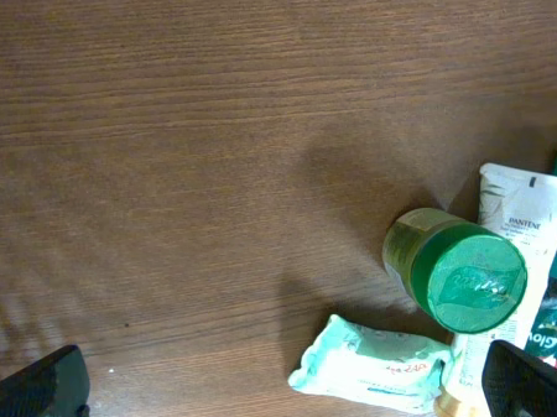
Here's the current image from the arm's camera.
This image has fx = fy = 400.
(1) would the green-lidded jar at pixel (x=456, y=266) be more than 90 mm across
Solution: no
